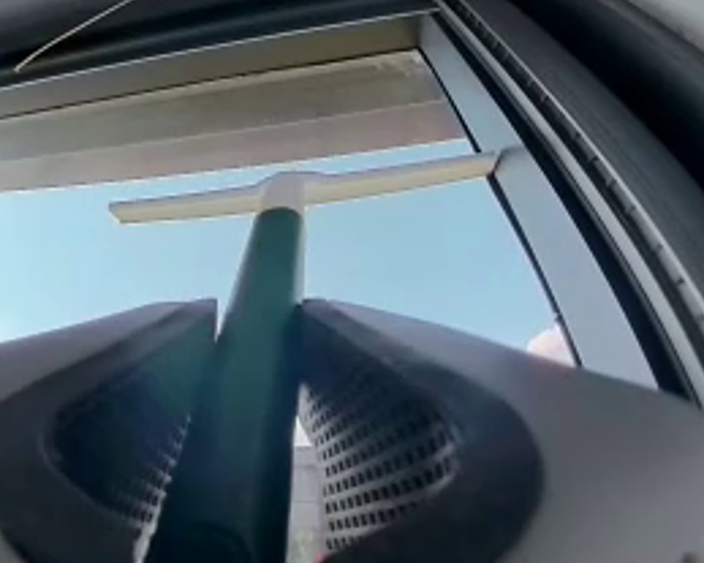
Prompt: What depth does the camera see the point at column 50, row 96 at? In m, please. Roughly is fine. Return JSON.
Response: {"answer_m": 0.30}

Prompt: Compare the depth of the point at column 308, row 107 and the point at column 197, row 20; which is closer to the camera? Return JSON.
Response: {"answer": "point at column 197, row 20"}

Prompt: closer to camera: the point at column 25, row 55 or the point at column 107, row 99? Return JSON.
Response: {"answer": "point at column 25, row 55"}

Prompt: Give the depth of the point at column 12, row 148 relative to the camera. In m, please. Roughly is fine. Return JSON.
Response: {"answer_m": 0.38}

Prompt: Checking: how far is the point at column 50, row 96 from the point at column 12, row 148? In m, please. Roughly is fine. Return JSON.
Response: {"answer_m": 0.15}

